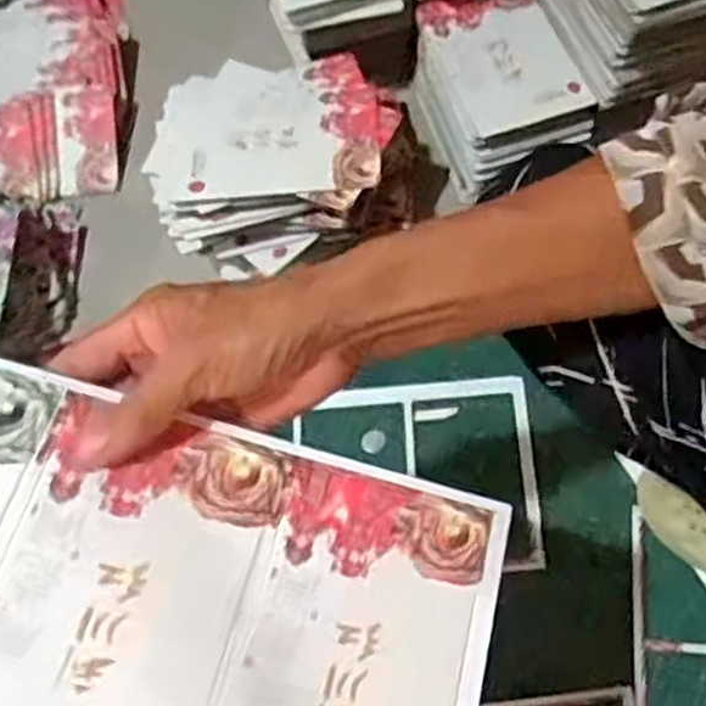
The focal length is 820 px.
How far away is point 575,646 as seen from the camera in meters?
0.63

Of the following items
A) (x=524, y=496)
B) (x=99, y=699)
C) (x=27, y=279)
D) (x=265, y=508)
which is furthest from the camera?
(x=524, y=496)

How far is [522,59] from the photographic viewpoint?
57.0 cm

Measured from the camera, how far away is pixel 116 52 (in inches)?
27.21

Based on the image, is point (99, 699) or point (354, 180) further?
point (354, 180)

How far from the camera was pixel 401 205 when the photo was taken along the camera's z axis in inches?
22.62

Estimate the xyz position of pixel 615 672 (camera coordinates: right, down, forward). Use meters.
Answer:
(0.198, 0.237, 0.617)

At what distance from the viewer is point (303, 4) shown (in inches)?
22.57

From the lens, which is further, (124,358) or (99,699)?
(124,358)

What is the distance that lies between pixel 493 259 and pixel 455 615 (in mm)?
150

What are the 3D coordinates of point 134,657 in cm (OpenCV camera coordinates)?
(-7.8, 11.2, 33.1)

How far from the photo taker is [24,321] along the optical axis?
1.981 feet

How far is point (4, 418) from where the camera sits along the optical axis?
352mm

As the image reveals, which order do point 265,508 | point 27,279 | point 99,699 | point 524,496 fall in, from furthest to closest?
point 524,496
point 27,279
point 265,508
point 99,699

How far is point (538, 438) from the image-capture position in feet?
2.18

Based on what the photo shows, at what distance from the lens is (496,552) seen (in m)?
0.37

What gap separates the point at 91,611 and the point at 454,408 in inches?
16.59

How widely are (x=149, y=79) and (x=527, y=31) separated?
0.48 metres

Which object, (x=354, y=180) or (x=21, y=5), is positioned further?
(x=21, y=5)

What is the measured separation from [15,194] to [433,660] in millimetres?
488

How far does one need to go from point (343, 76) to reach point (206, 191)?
0.428ft

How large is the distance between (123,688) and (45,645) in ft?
0.10

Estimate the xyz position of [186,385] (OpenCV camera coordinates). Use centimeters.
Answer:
(-6.2, 1.1, 33.4)
